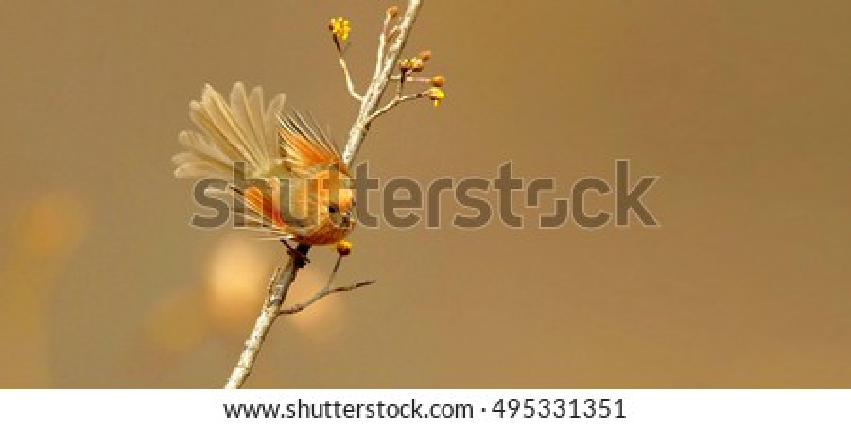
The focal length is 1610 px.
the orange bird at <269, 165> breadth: 2 in
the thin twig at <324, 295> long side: 2 in
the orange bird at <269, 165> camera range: 31 in
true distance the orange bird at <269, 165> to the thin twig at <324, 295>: 3 in
